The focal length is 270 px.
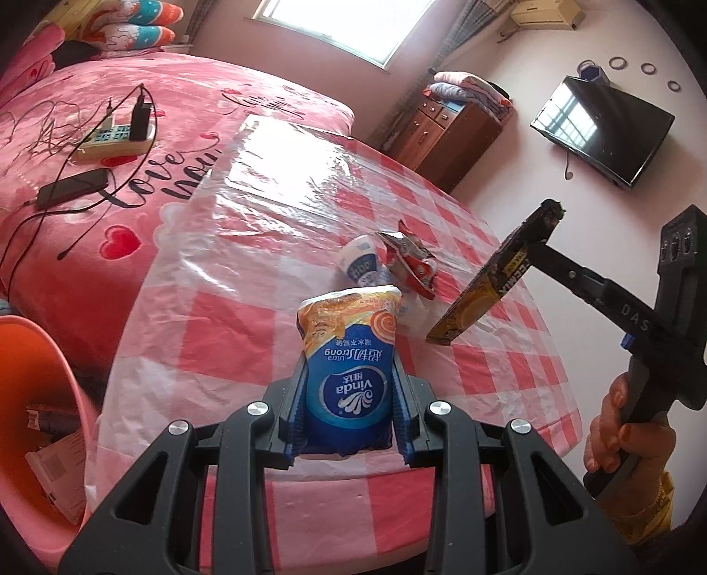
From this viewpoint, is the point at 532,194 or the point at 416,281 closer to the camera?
the point at 416,281

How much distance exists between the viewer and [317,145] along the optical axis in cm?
41.8

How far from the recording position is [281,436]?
0.234 feet

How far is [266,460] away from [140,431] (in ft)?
0.284

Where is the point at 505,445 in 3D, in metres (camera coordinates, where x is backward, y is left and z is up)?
(-0.060, -0.046, -0.046)

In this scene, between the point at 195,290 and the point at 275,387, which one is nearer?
the point at 275,387

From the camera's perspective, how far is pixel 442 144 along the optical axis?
1.457 metres

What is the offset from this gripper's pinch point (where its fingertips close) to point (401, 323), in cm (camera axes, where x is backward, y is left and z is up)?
(-10.5, -4.6, 0.4)

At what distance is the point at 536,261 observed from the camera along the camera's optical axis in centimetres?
15.6

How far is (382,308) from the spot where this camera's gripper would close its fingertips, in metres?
0.032

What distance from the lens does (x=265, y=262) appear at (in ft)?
0.670

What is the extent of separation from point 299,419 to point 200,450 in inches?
1.39

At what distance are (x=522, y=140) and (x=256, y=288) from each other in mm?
1650

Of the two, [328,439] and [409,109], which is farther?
[409,109]

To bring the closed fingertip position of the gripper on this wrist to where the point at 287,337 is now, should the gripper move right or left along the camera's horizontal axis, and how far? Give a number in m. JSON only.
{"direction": "left", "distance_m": 0.040}

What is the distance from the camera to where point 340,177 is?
0.372 meters

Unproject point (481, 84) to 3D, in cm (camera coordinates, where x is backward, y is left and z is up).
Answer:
(-115.4, -80.5, 124.1)

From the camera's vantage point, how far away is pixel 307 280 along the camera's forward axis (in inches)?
8.44

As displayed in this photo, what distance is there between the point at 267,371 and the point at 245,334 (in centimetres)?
2.7

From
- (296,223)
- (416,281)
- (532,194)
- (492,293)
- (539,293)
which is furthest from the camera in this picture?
(532,194)

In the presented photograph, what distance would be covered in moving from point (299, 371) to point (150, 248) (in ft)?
0.859

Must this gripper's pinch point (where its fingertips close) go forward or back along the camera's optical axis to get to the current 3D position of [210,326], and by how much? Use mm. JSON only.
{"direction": "forward", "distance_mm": 19}

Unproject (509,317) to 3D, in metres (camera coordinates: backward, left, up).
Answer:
(-0.365, -0.247, -0.044)

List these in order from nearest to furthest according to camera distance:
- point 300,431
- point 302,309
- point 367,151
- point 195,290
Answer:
point 300,431, point 302,309, point 195,290, point 367,151

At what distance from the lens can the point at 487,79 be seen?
5.230ft

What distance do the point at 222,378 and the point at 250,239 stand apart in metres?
0.119

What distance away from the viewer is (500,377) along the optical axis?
26.0 cm
